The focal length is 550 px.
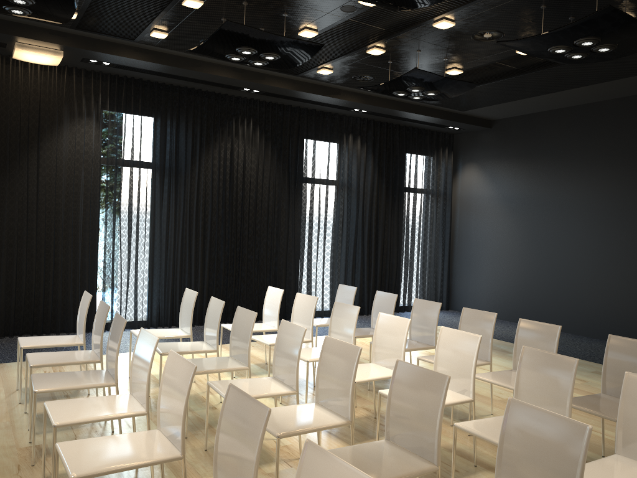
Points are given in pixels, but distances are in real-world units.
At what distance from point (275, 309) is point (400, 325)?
1.94 metres

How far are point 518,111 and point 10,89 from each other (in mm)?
7722

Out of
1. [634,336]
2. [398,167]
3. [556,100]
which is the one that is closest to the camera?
[634,336]

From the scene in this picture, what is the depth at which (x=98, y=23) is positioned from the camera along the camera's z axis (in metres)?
6.09

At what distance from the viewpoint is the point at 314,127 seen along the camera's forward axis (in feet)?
29.7

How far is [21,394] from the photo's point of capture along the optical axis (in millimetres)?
4523

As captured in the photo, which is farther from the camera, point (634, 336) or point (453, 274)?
point (453, 274)

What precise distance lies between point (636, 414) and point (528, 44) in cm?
354

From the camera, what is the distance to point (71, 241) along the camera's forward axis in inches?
281

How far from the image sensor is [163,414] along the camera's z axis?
9.12ft

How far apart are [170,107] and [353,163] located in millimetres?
3289

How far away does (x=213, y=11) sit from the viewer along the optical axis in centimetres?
556

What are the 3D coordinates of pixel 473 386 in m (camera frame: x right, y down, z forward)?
(1.01, 0.97, 3.61)

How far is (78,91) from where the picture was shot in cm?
721

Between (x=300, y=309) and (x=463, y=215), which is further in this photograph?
(x=463, y=215)

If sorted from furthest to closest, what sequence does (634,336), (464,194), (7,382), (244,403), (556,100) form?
1. (464,194)
2. (556,100)
3. (634,336)
4. (7,382)
5. (244,403)

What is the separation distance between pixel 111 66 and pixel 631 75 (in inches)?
266

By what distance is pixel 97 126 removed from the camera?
728 cm

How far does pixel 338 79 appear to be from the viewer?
7898 millimetres

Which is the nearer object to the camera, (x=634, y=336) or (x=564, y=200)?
(x=634, y=336)

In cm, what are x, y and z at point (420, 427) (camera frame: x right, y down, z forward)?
(49, 90, 264)

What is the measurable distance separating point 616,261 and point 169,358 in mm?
7542

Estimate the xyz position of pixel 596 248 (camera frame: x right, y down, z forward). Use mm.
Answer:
(4307, 140, 8536)
